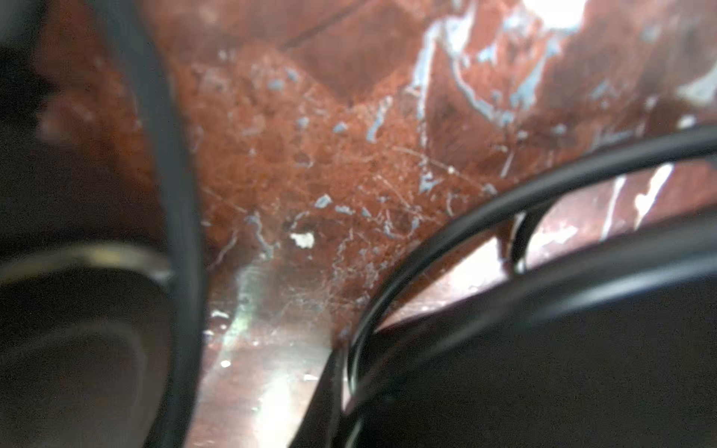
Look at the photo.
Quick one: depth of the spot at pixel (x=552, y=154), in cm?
The camera is separated from the spot at pixel (x=552, y=154) by 6.0 centimetres.

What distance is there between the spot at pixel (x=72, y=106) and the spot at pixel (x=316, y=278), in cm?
The segment joining the spot at pixel (x=72, y=106) and the spot at pixel (x=316, y=278) has a length of 7.0 centimetres.

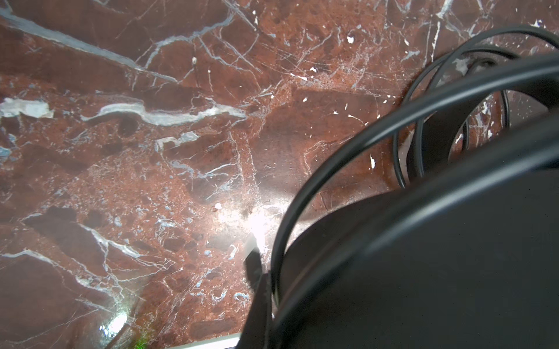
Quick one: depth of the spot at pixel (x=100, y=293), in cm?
The camera is separated from the spot at pixel (x=100, y=293) by 18.8 centimetres.

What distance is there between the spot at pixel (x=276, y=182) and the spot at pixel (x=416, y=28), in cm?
The segment joining the spot at pixel (x=276, y=182) and the spot at pixel (x=416, y=28) has a length of 19.5 centimetres.

